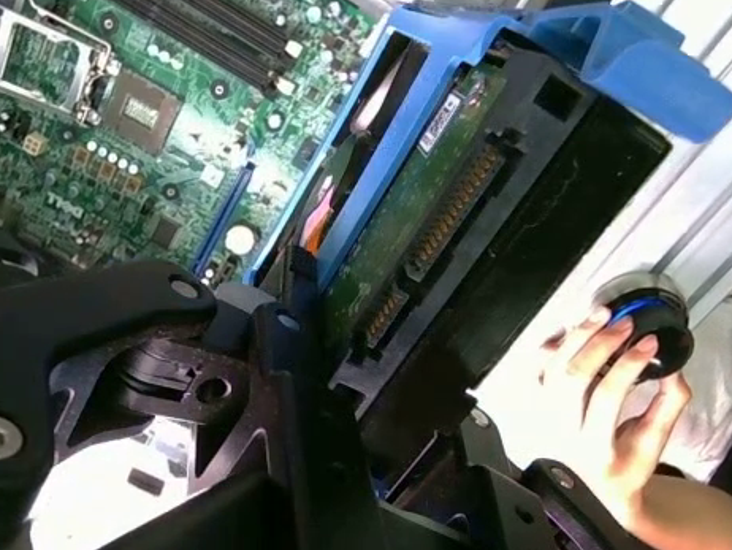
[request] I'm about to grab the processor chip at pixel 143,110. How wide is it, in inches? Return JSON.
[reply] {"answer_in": 1.6}
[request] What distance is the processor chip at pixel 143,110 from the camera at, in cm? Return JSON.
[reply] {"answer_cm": 39.6}
